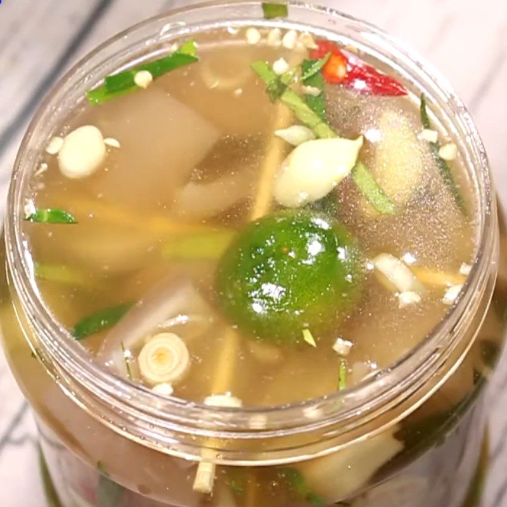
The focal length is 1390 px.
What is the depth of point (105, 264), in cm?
27.0
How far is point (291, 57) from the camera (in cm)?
30.1
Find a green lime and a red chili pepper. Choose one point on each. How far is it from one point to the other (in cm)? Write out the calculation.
Green lime: at (289, 275), depth ≈ 25.6 cm
Red chili pepper: at (354, 72), depth ≈ 29.7 cm
Difference across the image ≈ 4.5 cm
Depth difference = 29.7 − 25.6 = 4.1 cm
Distance = √(difference across the image² + depth difference²) = √(4.5² + 4.1²) = 6.1 cm
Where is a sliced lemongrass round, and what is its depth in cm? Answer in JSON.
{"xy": [163, 359], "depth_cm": 25.6}
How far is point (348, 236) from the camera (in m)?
0.268
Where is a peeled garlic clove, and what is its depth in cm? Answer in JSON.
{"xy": [315, 170], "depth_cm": 27.5}
